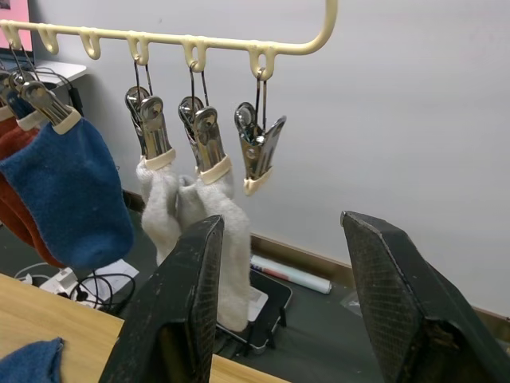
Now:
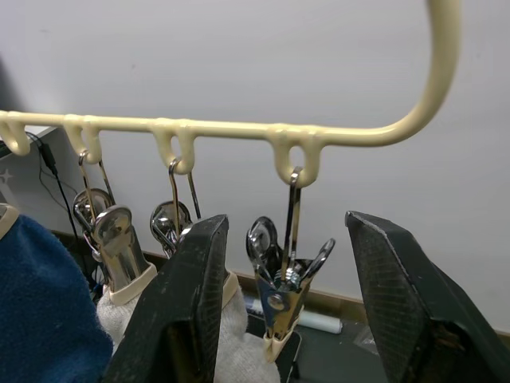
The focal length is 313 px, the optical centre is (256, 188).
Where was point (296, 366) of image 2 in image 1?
[284, 316]
